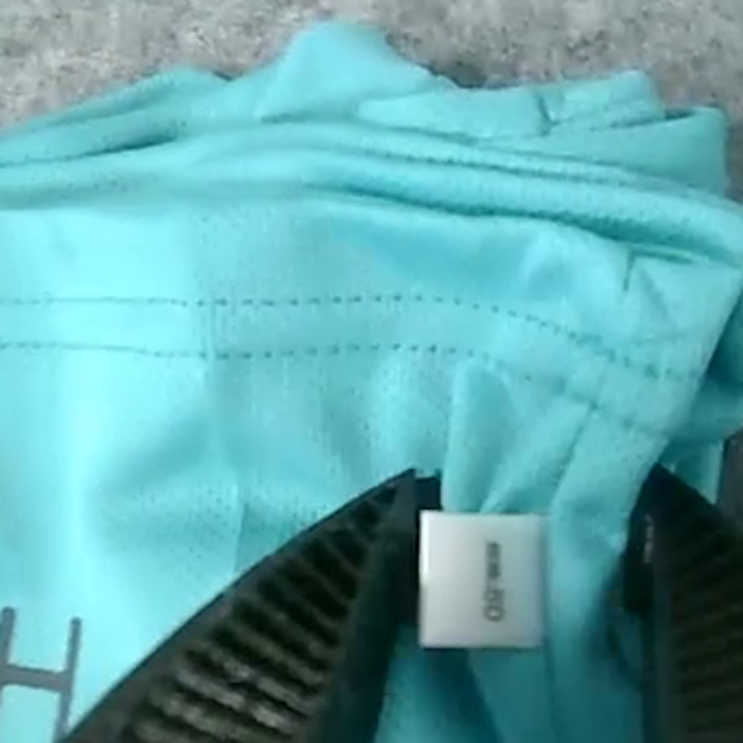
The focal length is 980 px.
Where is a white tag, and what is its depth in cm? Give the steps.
Location: (480, 582)
Edges: (482, 515), (482, 646)
Apparent size = 646 - 515 = 131 px
Physical size ≈ 1.6 cm
Depth = focal length * physical size / apparent size = 980 * 1.6 / 131 = 12.0 cm
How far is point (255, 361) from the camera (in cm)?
13.8
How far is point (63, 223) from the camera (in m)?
0.14
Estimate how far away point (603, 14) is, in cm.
15.8
